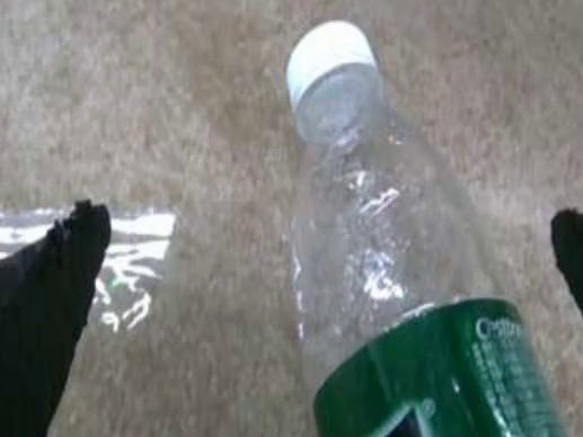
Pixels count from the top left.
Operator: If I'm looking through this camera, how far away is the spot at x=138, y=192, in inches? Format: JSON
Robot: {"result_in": 7.8}
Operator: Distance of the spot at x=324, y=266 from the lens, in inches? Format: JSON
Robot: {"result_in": 5.9}
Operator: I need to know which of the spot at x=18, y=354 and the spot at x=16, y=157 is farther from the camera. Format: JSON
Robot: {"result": "spot at x=16, y=157"}
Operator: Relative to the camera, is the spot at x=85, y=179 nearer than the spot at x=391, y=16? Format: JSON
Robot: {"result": true}
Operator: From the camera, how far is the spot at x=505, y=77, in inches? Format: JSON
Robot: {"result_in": 10.3}
